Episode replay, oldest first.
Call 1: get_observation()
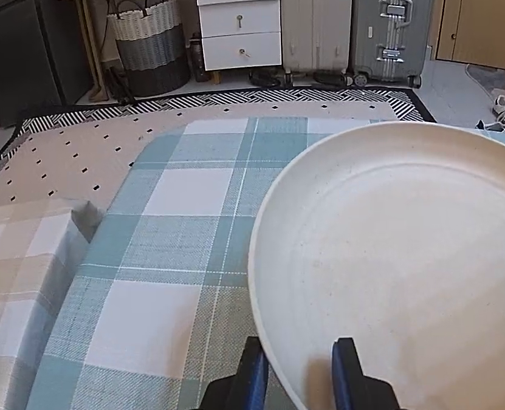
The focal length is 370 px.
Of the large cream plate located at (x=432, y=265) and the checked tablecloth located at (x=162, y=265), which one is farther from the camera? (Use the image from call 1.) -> checked tablecloth
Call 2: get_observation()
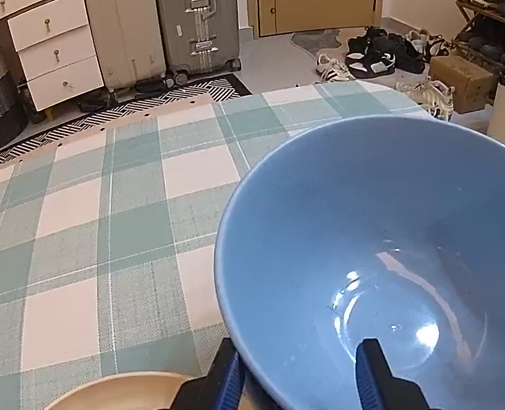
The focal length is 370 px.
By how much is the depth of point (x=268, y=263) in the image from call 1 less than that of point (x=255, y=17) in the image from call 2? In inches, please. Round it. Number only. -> 74
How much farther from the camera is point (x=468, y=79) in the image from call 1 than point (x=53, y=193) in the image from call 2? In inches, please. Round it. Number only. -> 51
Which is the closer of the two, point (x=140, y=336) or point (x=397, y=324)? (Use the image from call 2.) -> point (x=397, y=324)
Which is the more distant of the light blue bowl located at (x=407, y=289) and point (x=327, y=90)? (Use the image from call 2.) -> point (x=327, y=90)
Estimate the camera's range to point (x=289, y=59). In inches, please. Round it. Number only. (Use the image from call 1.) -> 61
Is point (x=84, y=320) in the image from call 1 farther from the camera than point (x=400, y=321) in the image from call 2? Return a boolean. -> True
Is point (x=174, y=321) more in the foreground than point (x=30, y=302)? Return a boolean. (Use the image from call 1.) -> True
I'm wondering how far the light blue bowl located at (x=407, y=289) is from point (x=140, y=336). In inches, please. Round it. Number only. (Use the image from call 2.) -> 7
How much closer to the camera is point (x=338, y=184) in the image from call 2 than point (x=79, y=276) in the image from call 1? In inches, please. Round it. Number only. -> 4
